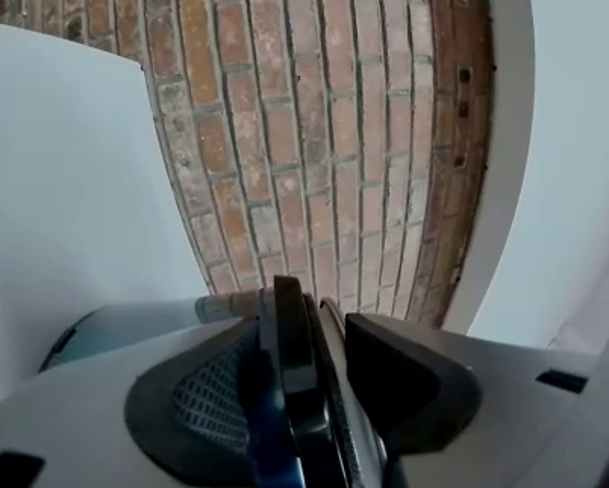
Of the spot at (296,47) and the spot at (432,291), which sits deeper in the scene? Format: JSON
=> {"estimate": "spot at (432,291)"}
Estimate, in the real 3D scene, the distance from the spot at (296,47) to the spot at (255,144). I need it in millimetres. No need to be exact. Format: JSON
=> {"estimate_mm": 179}
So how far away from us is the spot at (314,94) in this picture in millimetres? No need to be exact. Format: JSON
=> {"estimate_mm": 334}
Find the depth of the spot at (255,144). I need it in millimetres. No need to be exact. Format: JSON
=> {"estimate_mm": 364}
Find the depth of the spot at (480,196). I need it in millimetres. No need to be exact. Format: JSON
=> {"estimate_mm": 493}
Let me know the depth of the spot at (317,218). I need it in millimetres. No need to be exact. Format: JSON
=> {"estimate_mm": 466}
